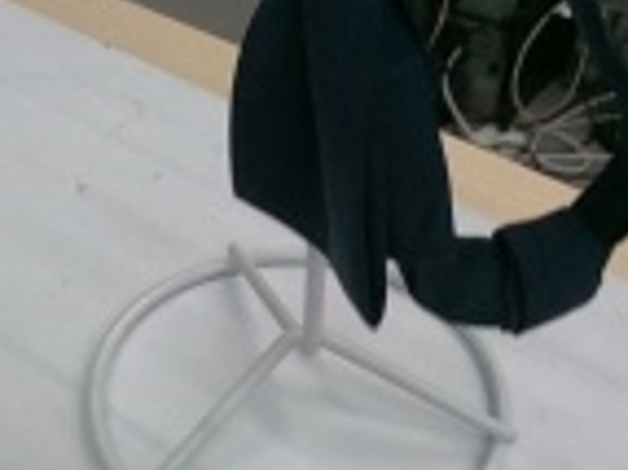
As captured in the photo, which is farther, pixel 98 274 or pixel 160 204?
pixel 160 204

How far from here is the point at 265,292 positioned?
34.0 centimetres

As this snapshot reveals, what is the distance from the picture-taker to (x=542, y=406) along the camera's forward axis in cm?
31.6

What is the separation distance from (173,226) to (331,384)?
103mm

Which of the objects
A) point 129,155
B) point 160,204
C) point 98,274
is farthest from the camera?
point 129,155

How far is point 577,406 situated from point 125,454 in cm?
14.8

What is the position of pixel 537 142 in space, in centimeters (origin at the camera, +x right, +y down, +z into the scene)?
(36.7, -15.0, 161.9)

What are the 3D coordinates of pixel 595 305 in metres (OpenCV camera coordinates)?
(0.102, 0.026, 0.356)

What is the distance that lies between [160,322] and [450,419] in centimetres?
10.6

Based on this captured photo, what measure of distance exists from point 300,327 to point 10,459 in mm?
104

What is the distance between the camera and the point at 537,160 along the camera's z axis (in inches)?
61.91

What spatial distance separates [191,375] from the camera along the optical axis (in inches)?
12.51

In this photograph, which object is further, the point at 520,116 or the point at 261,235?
the point at 520,116

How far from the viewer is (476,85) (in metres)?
1.622

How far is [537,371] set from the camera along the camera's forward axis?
12.89 inches

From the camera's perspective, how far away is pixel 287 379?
31.8cm

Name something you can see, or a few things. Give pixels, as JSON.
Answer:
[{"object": "white wire rack", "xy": [305, 432]}, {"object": "dark navy bow tie", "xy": [357, 103]}]

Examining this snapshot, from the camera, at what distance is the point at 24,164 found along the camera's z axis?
407mm
